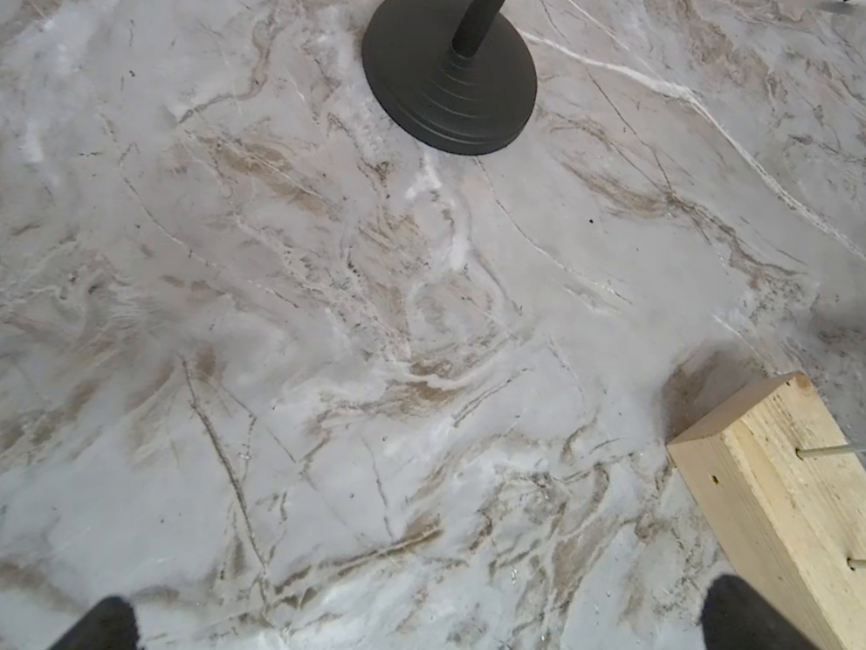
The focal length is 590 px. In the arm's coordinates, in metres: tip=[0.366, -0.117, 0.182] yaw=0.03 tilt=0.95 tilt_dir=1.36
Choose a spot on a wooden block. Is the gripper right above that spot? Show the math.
Wooden block: pixel (796, 513)
Where the gripper would land: (267, 602)
Gap right in the picture ≈ 0.247 m
Gap up in the picture ≈ 0.034 m
Picture right, in the arm's axes = (cos(yaw), sin(yaw)) = (cos(0.03), sin(0.03)) = (1.000, 0.030)
Picture up, in the arm's axes = (-sin(yaw), cos(yaw)) = (-0.030, 1.000)
Move = gap right × picture right + gap up × picture up = 0.247 × (1.000, 0.030) + 0.034 × (-0.030, 1.000) = (0.246, 0.041) m
Goal = tip + move = (0.366, -0.117) + (0.246, 0.041) = (0.612, -0.076) m
Distance to move = √(0.246² + 0.041²) = 0.249 m
Lined up (within 0.02 m)? 0.249 ≥ 0.02, so no
